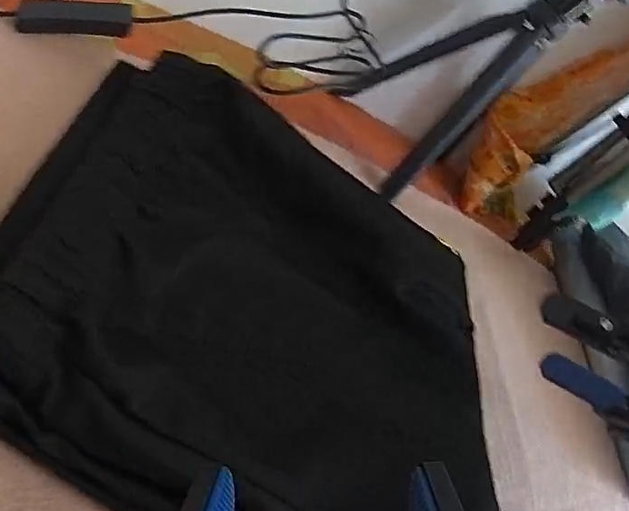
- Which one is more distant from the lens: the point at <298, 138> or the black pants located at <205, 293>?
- The more distant is the point at <298, 138>.
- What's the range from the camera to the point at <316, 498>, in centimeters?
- 19.8 centimeters from the camera.
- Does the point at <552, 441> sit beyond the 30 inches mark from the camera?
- No.
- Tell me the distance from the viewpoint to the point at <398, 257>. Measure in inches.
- Around 12.0 inches.
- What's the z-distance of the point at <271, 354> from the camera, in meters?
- It's about 0.229 meters away.
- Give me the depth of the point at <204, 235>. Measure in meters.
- 0.246 meters or so.
